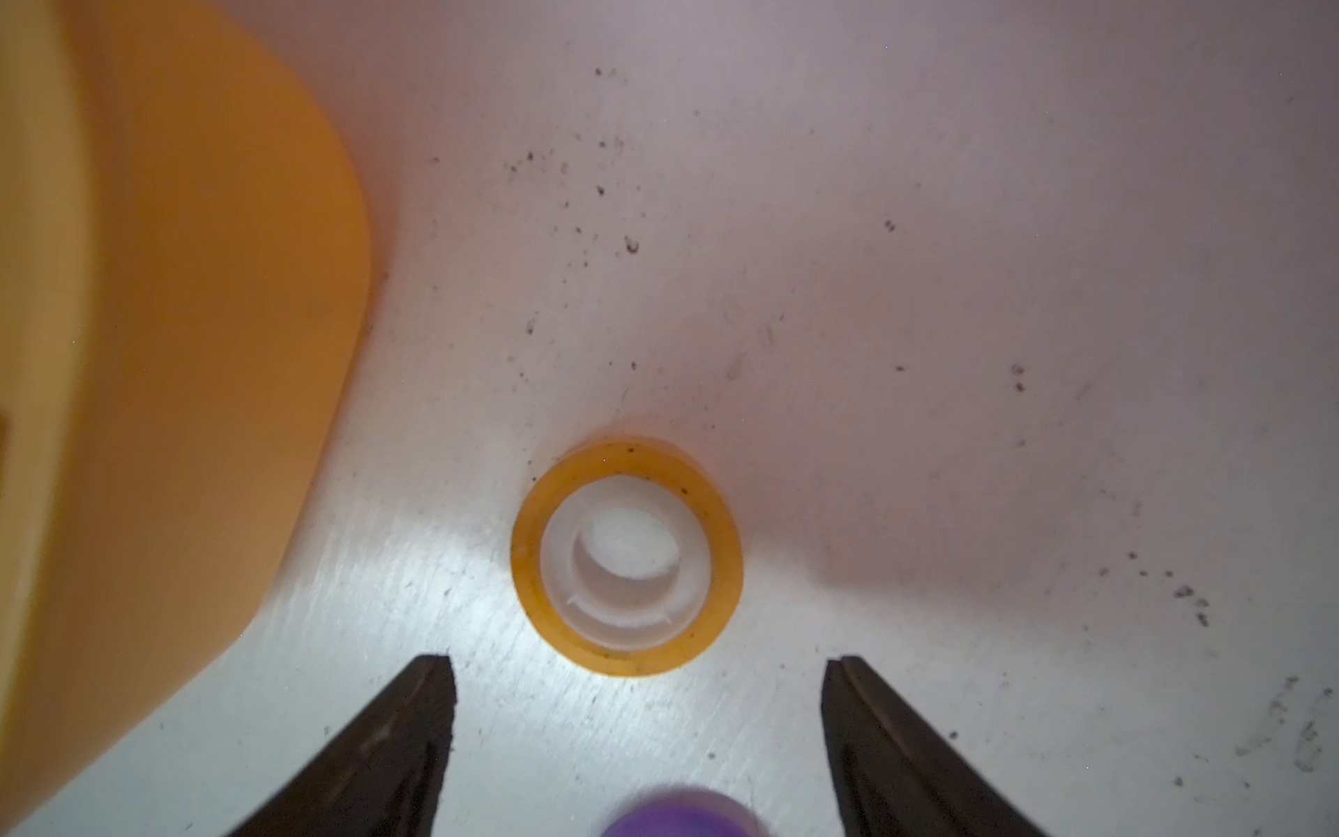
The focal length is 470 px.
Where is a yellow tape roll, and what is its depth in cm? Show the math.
Location: (653, 460)
Edges: (555, 465), (697, 654)
Apparent span = sqrt((697 - 555)^2 + (654 - 465)^2) = 236 px
Physical span: about 5.5 cm
Distance = focal length * physical span / apparent span = 470 * 5.5 / 236 = 11.0 cm
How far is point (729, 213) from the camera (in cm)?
10.1
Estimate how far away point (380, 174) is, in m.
0.104
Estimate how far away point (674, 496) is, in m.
0.111
